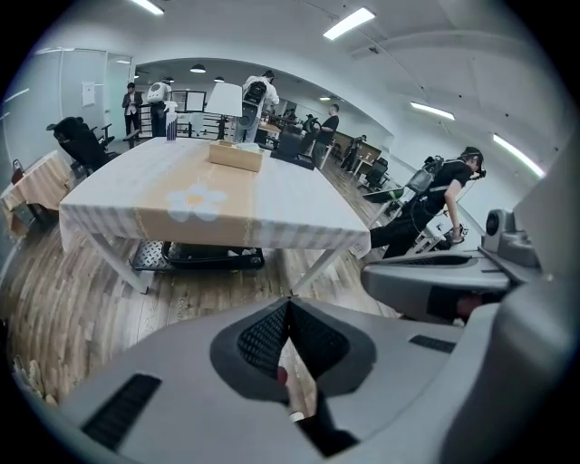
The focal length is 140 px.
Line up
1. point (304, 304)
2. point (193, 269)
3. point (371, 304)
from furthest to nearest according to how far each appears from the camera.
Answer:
1. point (371, 304)
2. point (193, 269)
3. point (304, 304)

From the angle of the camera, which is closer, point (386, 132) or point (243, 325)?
point (243, 325)

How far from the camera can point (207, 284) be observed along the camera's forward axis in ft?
2.81

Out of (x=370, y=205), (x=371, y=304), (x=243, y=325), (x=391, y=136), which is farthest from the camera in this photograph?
(x=391, y=136)

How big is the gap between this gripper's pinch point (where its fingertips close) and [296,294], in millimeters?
1026

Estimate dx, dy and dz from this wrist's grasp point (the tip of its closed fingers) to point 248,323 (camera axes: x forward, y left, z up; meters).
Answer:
(-0.046, 0.030, 0.005)

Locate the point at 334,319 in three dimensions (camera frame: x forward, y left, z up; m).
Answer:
(0.069, -0.026, -0.050)

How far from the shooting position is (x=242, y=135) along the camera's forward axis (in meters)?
2.04

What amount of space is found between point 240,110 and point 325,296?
58.38 inches

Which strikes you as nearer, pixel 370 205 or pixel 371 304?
pixel 371 304

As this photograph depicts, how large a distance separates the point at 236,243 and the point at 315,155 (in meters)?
3.27

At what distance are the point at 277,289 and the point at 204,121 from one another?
420.4cm

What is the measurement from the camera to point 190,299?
74.2 centimetres

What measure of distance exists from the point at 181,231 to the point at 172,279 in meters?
0.76

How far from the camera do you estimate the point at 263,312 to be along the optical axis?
80 mm

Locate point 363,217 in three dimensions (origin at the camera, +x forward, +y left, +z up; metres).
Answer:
(2.555, -1.500, 0.280)

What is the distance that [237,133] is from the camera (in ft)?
6.47

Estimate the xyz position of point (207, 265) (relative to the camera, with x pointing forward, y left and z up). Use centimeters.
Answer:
(78.4, 52.3, -21.2)

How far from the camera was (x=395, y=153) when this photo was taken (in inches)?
148.06

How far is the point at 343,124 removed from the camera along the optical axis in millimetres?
4672

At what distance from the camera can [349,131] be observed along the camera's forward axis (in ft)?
15.48

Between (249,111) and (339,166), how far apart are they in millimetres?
4732

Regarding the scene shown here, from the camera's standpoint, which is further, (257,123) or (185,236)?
(257,123)

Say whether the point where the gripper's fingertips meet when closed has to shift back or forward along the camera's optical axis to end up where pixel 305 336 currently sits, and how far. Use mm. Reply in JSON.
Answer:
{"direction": "back", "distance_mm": 30}

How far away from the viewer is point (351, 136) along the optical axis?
475.3cm

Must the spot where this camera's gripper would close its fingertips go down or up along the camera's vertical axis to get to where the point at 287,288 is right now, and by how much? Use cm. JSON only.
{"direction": "down", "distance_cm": 40.6}

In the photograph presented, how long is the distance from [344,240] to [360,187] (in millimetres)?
4200
